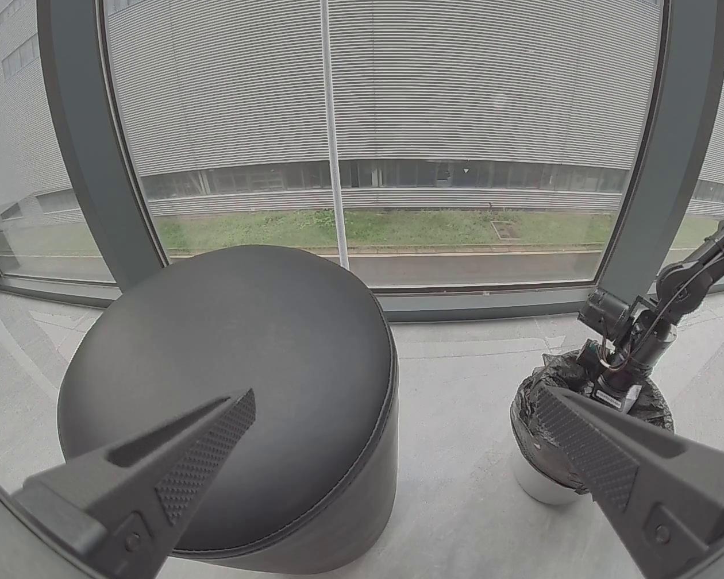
Judging by eye, the point at x=413, y=136 is 61.4 cm from the camera.
For the point at x=337, y=309 versus the point at x=487, y=390, the deeper object is the point at x=487, y=390.
From where the picture was taken, the point at x=305, y=392 is about 21.1 cm away.
